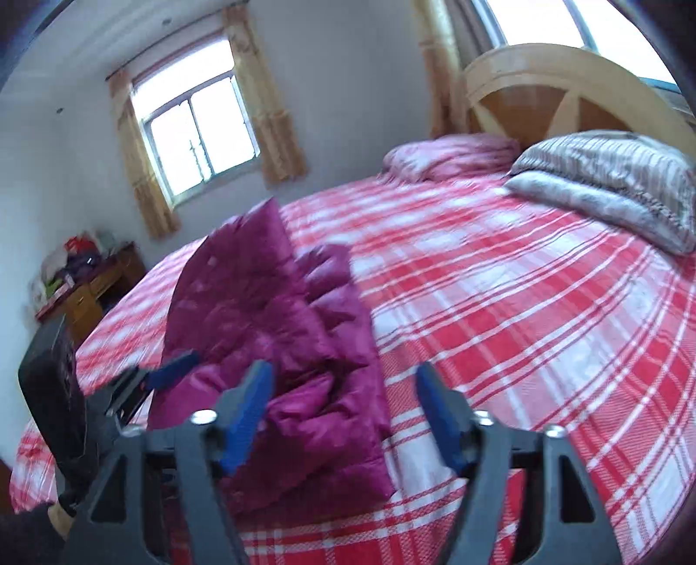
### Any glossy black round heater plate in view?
nope

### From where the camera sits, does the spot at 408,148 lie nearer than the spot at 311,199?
yep

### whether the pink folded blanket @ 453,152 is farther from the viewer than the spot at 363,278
yep

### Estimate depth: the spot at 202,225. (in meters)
2.181

